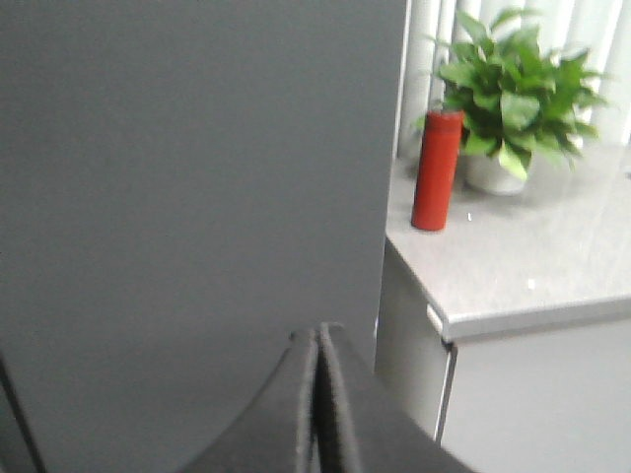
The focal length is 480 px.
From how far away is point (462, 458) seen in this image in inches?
32.20

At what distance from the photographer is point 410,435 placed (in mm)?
57

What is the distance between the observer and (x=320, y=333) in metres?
0.089

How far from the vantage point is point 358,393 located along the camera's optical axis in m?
0.067

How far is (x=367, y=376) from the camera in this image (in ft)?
0.236

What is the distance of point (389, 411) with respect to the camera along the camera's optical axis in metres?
0.063

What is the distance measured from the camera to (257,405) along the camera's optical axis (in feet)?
0.207

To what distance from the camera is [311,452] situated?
0.065 m

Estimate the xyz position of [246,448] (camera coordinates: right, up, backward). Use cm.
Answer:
(-0.8, -2.5, -5.4)

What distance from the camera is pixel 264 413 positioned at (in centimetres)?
6.1
